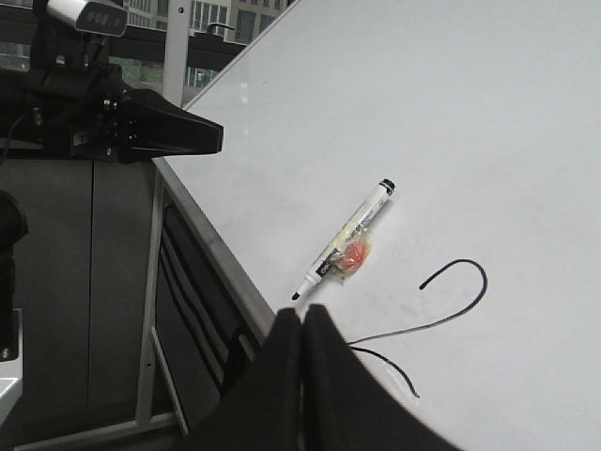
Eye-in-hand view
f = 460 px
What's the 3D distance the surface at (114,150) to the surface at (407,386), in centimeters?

Approx. 27.4 centimeters

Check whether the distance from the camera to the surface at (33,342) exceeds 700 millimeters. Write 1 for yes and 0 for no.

1

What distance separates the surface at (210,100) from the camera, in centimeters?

Approx. 82.2 centimeters

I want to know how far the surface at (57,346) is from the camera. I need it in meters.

Approx. 1.077 meters

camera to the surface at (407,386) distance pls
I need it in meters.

Approx. 0.321 meters

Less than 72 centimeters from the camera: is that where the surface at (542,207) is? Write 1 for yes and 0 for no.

1

